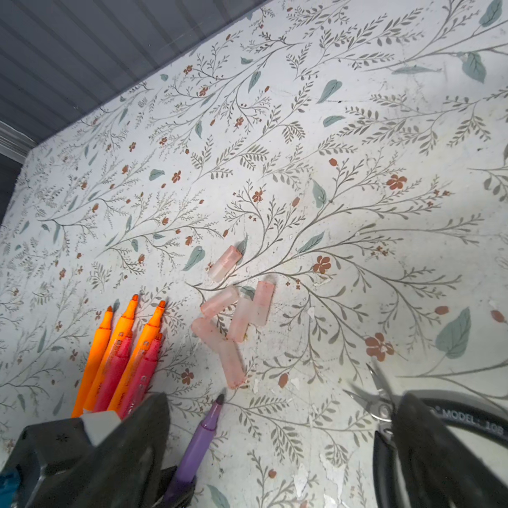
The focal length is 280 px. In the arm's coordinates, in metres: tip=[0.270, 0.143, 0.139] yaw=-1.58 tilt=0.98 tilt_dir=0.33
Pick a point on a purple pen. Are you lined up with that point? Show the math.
Purple pen: pixel (205, 432)
Where the gripper would land if lowered vertically: (366, 401)
Error right in the picture ~ -0.131 m
Error up in the picture ~ -0.025 m
Picture right, in the arm's axes = (cos(yaw), sin(yaw)) = (cos(-1.58), sin(-1.58)) = (-0.009, -1.000)
Picture up, in the arm's axes = (-sin(yaw), cos(yaw)) = (1.000, -0.009)
Move = error right * picture right + error up * picture up = -0.131 * (-0.009, -1.000) + (-0.025) * (1.000, -0.009) = (-0.024, 0.131) m
Goal = tip + move = (0.270, 0.143) + (-0.024, 0.131) = (0.246, 0.274) m
Distance to move = sqrt((-0.024)**2 + 0.131**2) = 0.133 m
Lined up (within 0.02 m)? 0.133 >= 0.02, so no
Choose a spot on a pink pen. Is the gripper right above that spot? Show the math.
Pink pen: pixel (137, 388)
Where the gripper would land if lowered vertically: (366, 401)
Error right in the picture ~ -0.220 m
Error up in the picture ~ 0.005 m
Picture right, in the arm's axes = (cos(yaw), sin(yaw)) = (cos(-1.58), sin(-1.58)) = (-0.009, -1.000)
Picture up, in the arm's axes = (-sin(yaw), cos(yaw)) = (1.000, -0.009)
Move = error right * picture right + error up * picture up = -0.220 * (-0.009, -1.000) + 0.005 * (1.000, -0.009) = (0.007, 0.220) m
Goal = tip + move = (0.270, 0.143) + (0.007, 0.220) = (0.277, 0.363) m
Distance to move = sqrt(0.007**2 + 0.220**2) = 0.220 m
Lined up (within 0.02 m)? 0.220 >= 0.02, so no
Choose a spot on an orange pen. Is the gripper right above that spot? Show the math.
Orange pen: pixel (103, 332)
Where the gripper would land if lowered vertically: (366, 401)
Error right in the picture ~ -0.292 m
Error up in the picture ~ 0.060 m
Picture right, in the arm's axes = (cos(yaw), sin(yaw)) = (cos(-1.58), sin(-1.58)) = (-0.009, -1.000)
Picture up, in the arm's axes = (-sin(yaw), cos(yaw)) = (1.000, -0.009)
Move = error right * picture right + error up * picture up = -0.292 * (-0.009, -1.000) + 0.060 * (1.000, -0.009) = (0.063, 0.291) m
Goal = tip + move = (0.270, 0.143) + (0.063, 0.291) = (0.333, 0.434) m
Distance to move = sqrt(0.063**2 + 0.291**2) = 0.298 m
Lined up (within 0.02 m)? 0.298 >= 0.02, so no
